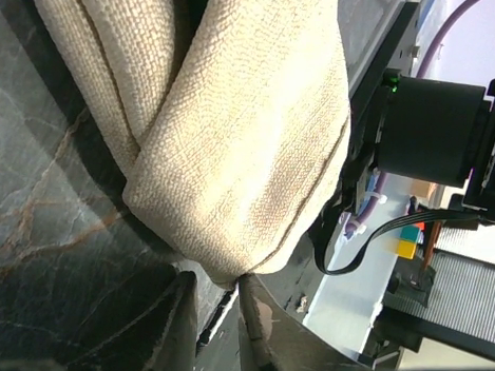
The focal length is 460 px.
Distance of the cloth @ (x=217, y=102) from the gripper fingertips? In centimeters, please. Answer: approx. 7.0 centimeters
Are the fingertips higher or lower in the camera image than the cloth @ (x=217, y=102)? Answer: lower
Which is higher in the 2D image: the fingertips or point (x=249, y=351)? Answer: the fingertips
